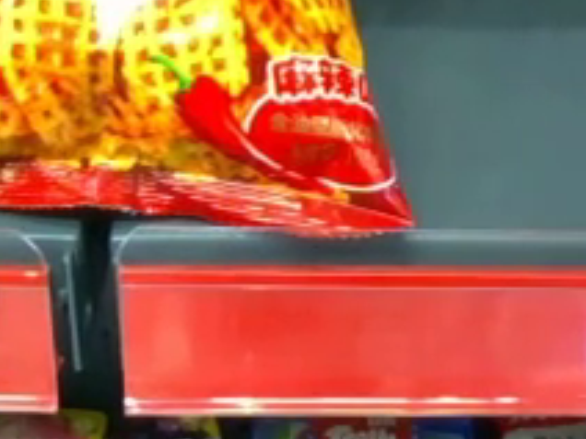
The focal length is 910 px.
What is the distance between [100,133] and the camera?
0.217 metres

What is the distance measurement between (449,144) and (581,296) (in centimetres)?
6.7

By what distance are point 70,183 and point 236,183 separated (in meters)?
0.041

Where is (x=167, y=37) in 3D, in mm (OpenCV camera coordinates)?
(-28, -40, 207)

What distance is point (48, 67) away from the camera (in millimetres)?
208

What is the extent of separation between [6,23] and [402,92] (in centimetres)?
13.4

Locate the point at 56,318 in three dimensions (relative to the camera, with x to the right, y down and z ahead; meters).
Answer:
(-0.060, 0.025, 0.227)

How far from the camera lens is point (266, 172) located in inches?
8.67

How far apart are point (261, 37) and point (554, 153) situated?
0.103m

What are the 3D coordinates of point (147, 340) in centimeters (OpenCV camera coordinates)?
(-3.6, 3.1, 22.4)

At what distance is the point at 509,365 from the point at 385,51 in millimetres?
133

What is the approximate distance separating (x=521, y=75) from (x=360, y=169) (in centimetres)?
11.0

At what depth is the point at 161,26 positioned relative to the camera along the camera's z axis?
0.680 ft

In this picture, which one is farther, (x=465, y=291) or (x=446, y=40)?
(x=446, y=40)

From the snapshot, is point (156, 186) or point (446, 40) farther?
point (446, 40)

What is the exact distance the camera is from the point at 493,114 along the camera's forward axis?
0.945 ft

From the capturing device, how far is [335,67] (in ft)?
0.732

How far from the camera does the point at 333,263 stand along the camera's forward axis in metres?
0.224

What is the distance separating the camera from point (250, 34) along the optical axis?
8.35 inches

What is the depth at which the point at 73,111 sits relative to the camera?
214 mm
